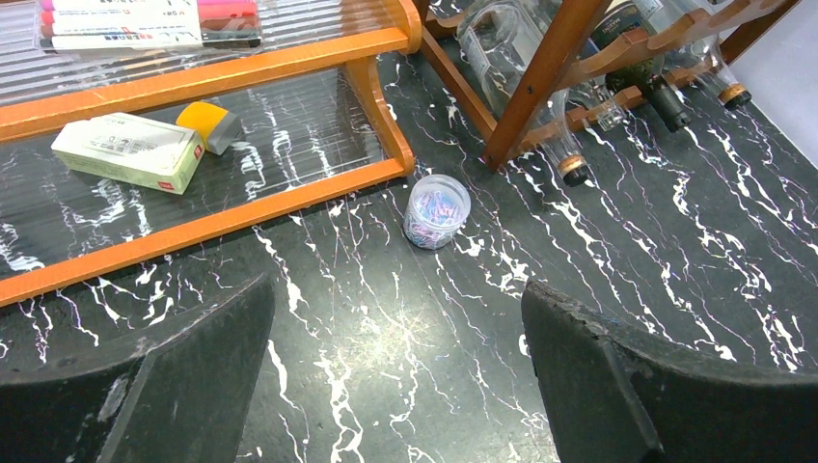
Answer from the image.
**Question:** Along the gripper's pointing direction, would the rack at (328, 36) lie beyond a 10 centimeters advance? Answer yes or no.
**Answer:** yes

**Question:** Is the black cap at (578, 176) inside 20 centimeters of the manipulator's finger tips? Answer yes or no.
**Answer:** no

**Question:** Tell me if the tool tip is pointed at the rack at (328, 36) with no more than 4 centimeters of miss. Answer yes or no.
**Answer:** no

